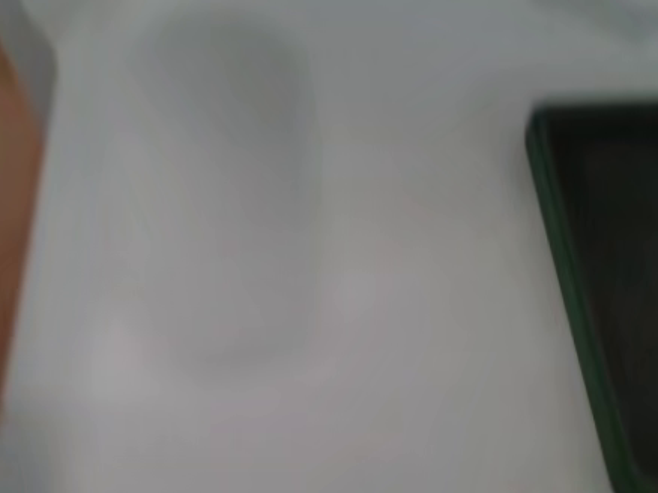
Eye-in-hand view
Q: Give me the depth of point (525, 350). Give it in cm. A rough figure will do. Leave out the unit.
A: 32
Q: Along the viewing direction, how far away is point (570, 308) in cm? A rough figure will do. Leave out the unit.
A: 32
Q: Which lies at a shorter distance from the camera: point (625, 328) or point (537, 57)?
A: point (625, 328)
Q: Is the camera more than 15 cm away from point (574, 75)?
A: Yes
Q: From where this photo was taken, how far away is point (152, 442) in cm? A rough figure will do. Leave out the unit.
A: 30
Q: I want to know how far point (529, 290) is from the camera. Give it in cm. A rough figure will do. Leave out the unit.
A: 33
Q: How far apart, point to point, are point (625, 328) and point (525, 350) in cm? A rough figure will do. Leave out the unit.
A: 3
